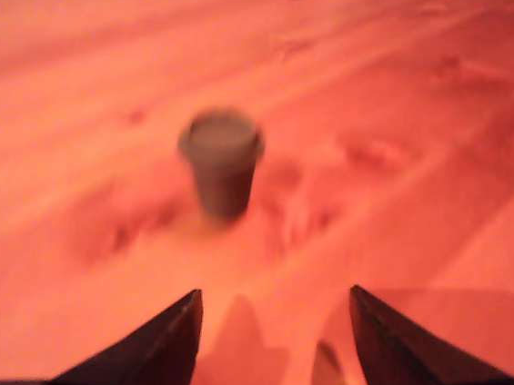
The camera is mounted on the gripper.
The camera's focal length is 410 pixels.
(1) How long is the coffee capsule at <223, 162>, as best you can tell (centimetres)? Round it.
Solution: around 5 cm
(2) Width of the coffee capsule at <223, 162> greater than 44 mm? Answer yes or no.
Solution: no
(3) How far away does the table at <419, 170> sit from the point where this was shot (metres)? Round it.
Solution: around 0.22 m
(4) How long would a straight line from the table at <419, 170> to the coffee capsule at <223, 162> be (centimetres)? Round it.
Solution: around 11 cm
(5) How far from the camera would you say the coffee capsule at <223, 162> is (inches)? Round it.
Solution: around 6 in
